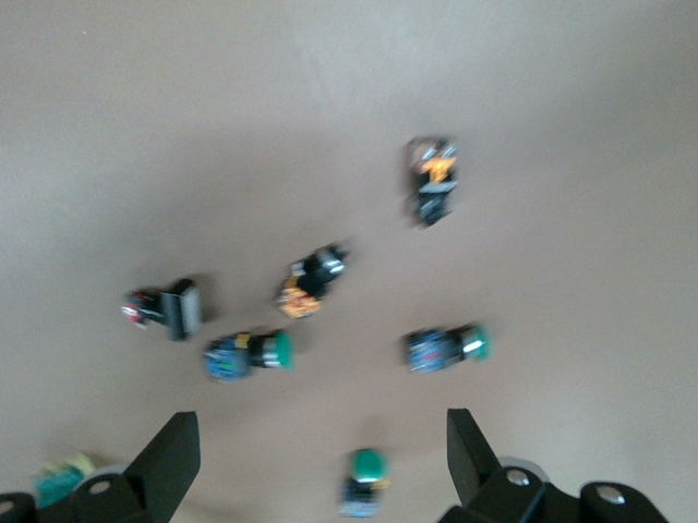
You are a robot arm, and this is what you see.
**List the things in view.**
Two black gripper fingers and several small objects, some dark with teal ends and others with orange, blue or grey parts, on a greyish surface.

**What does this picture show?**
A blurry view from above of several small, colourful objects scattered on a plain greyish surface, with two black gripper fingers at the bottom.

**Is the point at column 96, row 135 nearer the camera than the point @ column 368, row 475, or is it the reverse? Tell me briefly.**
The point at column 96, row 135.

**The point at column 642, row 486 from the point @ column 368, row 475, distance in inches? Tell me briefly.**
Close to 15.6 inches.

**distance from camera to the point at column 272, row 362 in inches? Tell me briefly.**
It's roughly 15.8 inches from the lens.

**distance from camera to the point at column 105, row 357 in inches? Tell me briefly.**
Its depth is about 16.3 inches.

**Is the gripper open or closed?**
Open

